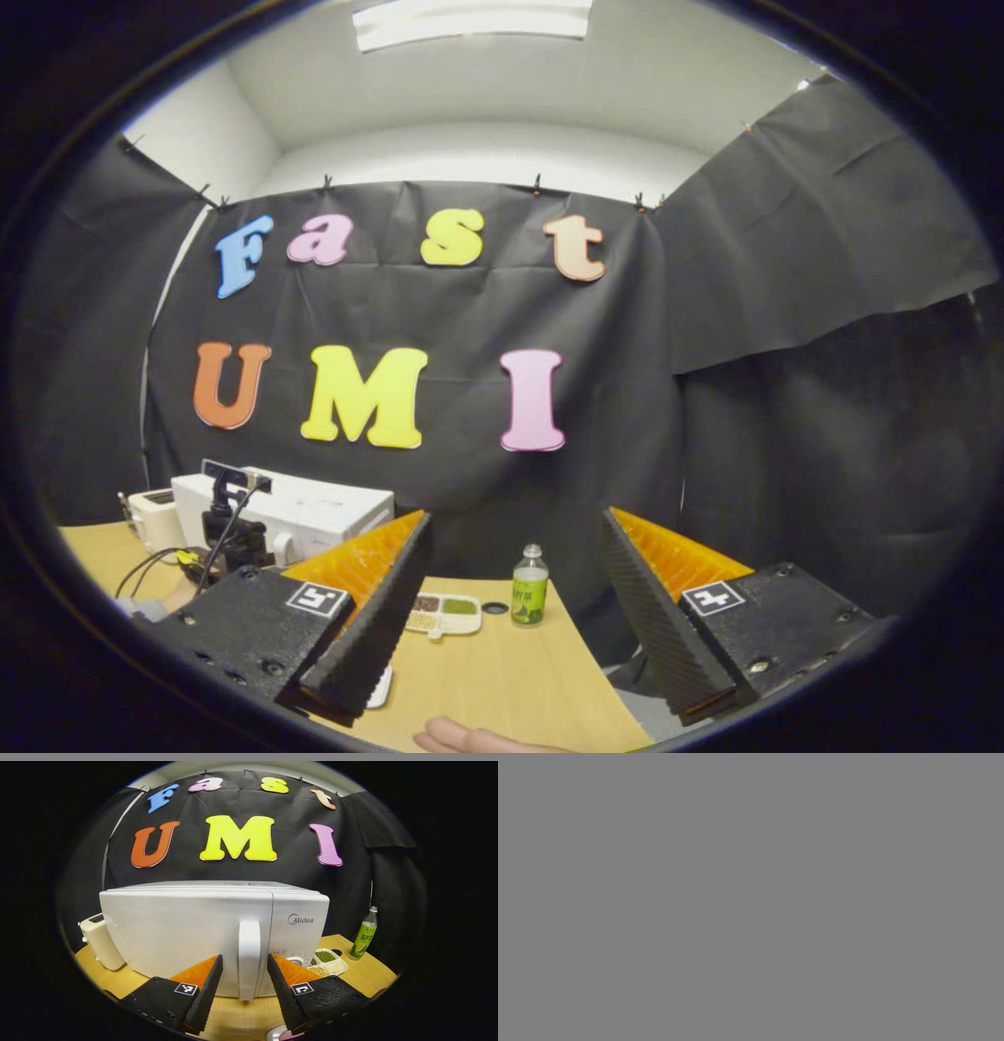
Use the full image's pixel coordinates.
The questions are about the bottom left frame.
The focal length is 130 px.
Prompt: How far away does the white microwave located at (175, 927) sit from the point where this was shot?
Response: 12.0 centimetres

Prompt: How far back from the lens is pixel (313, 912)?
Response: 11.8 centimetres

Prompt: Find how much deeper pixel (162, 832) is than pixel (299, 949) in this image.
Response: 29.0 centimetres

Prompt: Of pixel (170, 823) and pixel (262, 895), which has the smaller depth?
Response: pixel (262, 895)

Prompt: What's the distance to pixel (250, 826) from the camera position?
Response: 46.8 centimetres

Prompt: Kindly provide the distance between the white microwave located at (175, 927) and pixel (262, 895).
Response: 10.3 centimetres

